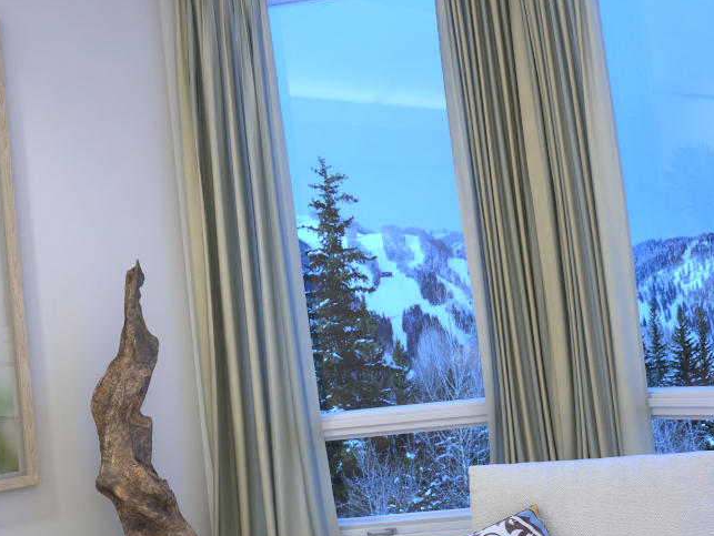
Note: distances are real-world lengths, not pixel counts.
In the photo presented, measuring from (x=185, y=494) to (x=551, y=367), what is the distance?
1.29m

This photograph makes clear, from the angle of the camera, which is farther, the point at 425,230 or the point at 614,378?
the point at 425,230

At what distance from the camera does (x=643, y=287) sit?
3.03 meters

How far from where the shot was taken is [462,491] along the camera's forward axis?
326 centimetres

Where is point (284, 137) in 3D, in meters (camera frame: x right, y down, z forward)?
(-0.25, -0.45, 3.37)

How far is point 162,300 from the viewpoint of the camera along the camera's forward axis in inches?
131

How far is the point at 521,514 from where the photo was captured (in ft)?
7.95

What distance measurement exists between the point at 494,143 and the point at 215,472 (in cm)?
143

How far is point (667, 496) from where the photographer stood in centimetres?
238

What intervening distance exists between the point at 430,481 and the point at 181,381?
2.97 feet

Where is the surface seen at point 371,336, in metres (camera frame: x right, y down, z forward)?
(0.05, 0.24, 3.39)

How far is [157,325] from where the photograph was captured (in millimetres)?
3314

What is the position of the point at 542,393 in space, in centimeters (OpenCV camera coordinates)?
(60, 41, 318)

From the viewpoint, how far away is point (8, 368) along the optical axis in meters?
3.00

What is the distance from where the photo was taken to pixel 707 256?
112 inches

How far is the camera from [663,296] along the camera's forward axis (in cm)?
298

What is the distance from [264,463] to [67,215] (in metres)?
1.03

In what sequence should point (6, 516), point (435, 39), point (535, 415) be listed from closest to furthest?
point (6, 516), point (535, 415), point (435, 39)

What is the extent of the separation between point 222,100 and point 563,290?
4.29ft

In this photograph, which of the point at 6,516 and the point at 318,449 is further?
the point at 318,449

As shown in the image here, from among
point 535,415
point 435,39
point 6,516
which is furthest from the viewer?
point 435,39

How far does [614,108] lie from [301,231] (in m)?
1.12

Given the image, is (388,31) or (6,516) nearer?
(6,516)
